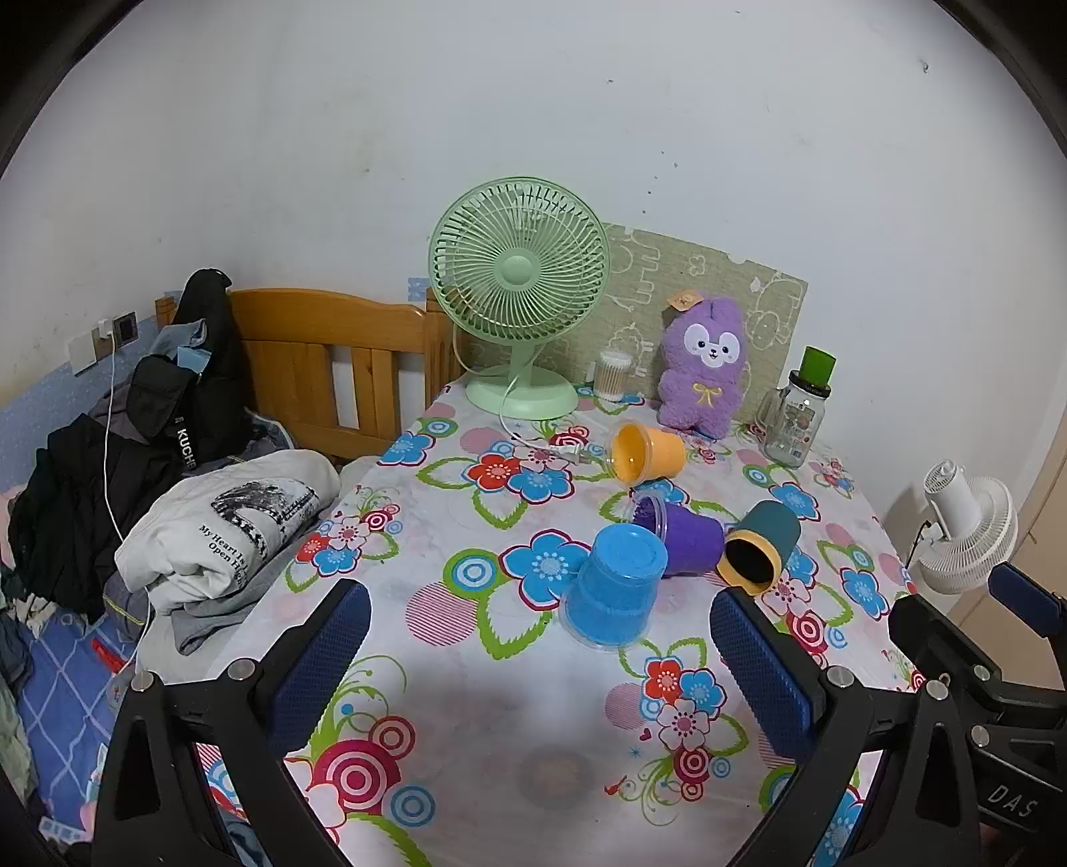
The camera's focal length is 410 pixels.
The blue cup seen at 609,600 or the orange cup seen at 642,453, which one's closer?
It's the blue cup.
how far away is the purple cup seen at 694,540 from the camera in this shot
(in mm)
I'd estimate 319 millimetres.
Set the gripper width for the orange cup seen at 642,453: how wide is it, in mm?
About 90 millimetres, judging by the image.
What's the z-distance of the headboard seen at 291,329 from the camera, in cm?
I'd say 70.4 centimetres.
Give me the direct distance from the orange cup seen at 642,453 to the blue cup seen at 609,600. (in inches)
About 8.9 inches, straight-line.
